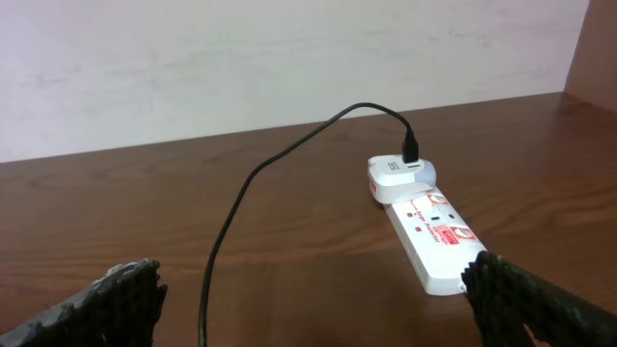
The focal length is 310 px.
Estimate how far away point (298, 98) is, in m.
0.593
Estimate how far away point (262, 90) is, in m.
0.579
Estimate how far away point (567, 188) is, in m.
0.374
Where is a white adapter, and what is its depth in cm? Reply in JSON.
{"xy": [401, 179], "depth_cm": 34.6}
